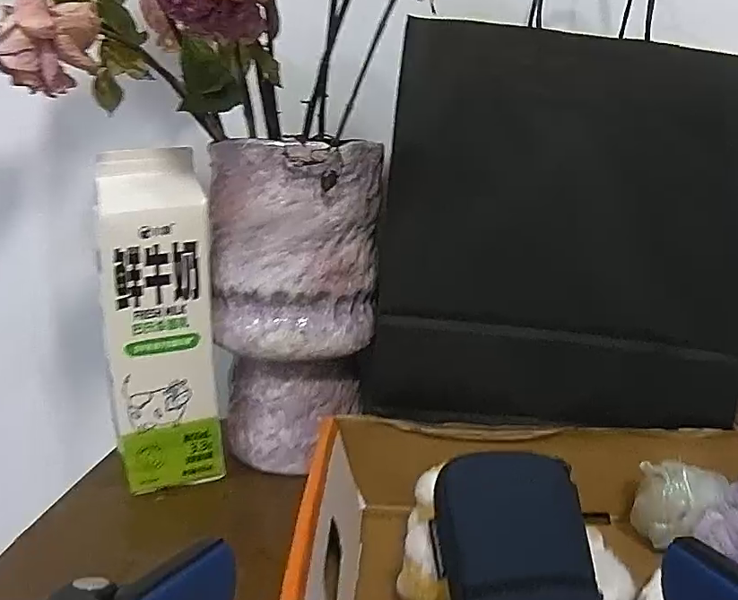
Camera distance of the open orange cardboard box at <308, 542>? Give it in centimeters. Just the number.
28.1
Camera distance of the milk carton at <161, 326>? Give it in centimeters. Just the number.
43.7
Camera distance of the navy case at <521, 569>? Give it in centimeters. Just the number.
26.8
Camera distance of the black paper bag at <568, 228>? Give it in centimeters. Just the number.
41.9
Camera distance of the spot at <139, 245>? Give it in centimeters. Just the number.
41.9
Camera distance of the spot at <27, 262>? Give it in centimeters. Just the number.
62.7
